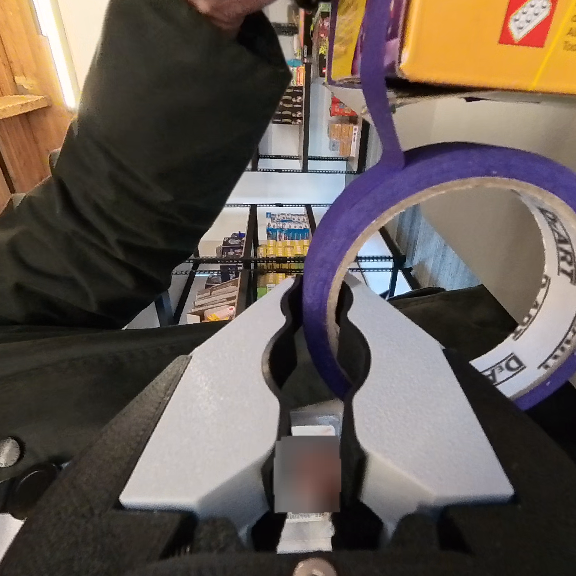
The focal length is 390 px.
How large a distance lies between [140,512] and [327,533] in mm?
207

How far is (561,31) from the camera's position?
8.3cm

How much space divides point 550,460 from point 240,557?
55 millimetres

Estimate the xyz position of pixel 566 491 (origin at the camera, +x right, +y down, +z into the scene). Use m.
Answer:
(0.046, 0.034, 0.059)

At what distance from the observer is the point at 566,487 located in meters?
0.059

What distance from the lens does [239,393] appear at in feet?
0.276

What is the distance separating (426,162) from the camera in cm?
10.5

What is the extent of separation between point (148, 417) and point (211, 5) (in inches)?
8.44

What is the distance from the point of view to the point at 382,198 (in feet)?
0.351

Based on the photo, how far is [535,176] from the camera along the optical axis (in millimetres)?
105

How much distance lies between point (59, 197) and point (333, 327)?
273 mm

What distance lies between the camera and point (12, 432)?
0.892ft

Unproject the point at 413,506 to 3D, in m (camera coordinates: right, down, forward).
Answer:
(0.021, 0.037, 0.061)

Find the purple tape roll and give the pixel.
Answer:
[462, 274]

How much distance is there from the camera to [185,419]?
7.9cm

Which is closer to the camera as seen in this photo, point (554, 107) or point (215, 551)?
point (215, 551)
